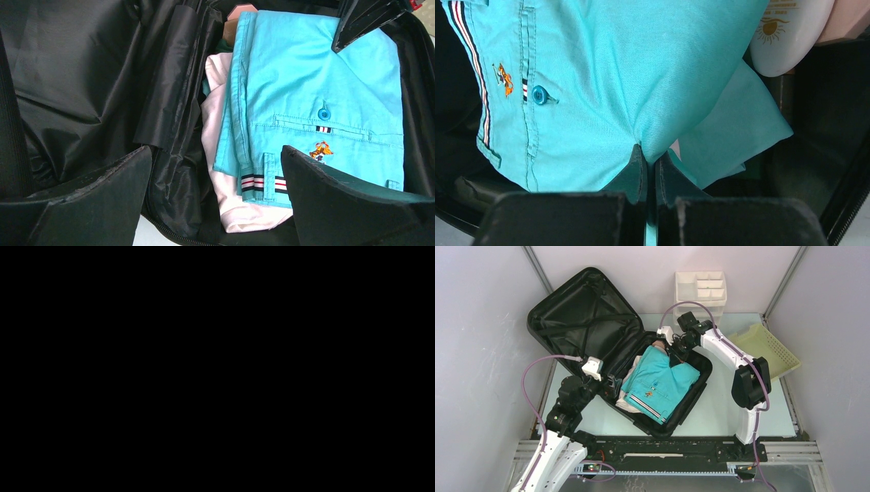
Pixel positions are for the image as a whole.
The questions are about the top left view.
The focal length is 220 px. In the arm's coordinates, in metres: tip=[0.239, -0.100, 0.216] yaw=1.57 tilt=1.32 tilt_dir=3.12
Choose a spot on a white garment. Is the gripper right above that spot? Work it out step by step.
White garment: pixel (210, 125)
Going straight down, the gripper lands at: (212, 189)
Error right in the image ~ -0.003 m
Error up in the image ~ 0.087 m
Image right, in the arm's axes = (cos(yaw), sin(yaw)) = (cos(1.57), sin(1.57)) = (0.001, 1.000)
Image up, in the arm's axes = (-sin(yaw), cos(yaw)) = (-1.000, 0.001)
Move = error right * image right + error up * image up = -0.003 * (0.001, 1.000) + 0.087 * (-1.000, 0.001) = (-0.087, -0.003) m
Target = tip + move = (0.239, -0.100) + (-0.087, -0.003) = (0.152, -0.103) m
Length of the move = sqrt((-0.087)**2 + (-0.003)**2) = 0.087 m
Lined up (within 0.02 m)? 0.087 >= 0.02, so no
